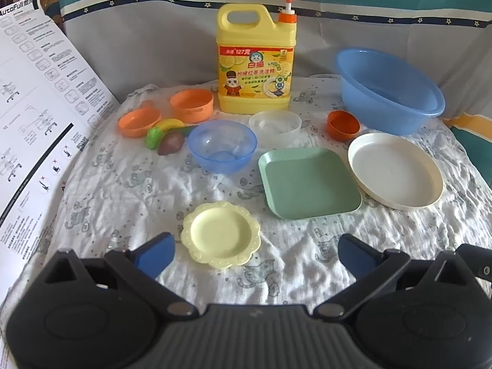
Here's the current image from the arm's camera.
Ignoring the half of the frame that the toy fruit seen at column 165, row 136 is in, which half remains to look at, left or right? right
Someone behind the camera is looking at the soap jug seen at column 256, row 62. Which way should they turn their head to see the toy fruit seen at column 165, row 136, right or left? left
